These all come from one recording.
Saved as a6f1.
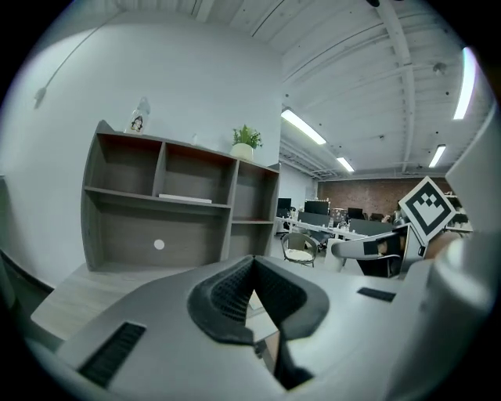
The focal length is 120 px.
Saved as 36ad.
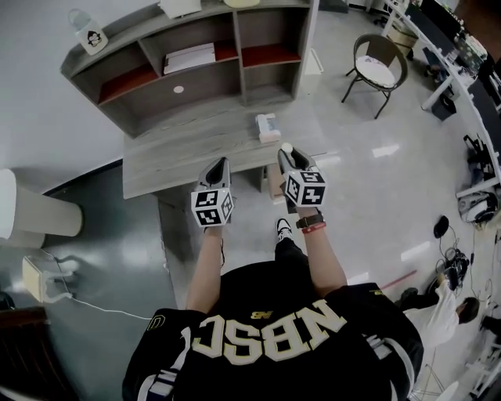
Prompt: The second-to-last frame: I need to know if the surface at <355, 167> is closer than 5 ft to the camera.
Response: No.

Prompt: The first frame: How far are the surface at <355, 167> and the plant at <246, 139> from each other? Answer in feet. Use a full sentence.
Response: Measured in 3D, the distance from the surface at <355, 167> to the plant at <246, 139> is 15.7 ft.

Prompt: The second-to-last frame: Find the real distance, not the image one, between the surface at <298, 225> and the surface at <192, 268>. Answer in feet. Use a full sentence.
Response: Between the surface at <298, 225> and the surface at <192, 268>, the distance is 8.5 ft.

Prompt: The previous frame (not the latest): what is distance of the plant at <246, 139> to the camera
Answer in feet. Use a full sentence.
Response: In camera coordinates, the plant at <246, 139> has a depth of 1.7 ft.

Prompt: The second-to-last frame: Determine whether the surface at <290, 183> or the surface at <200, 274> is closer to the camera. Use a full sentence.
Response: Comparing how far the surface at <290, 183> and the surface at <200, 274> are from the camera, the nearer is the surface at <200, 274>.

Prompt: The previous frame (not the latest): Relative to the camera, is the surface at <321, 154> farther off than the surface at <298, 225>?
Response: Yes.

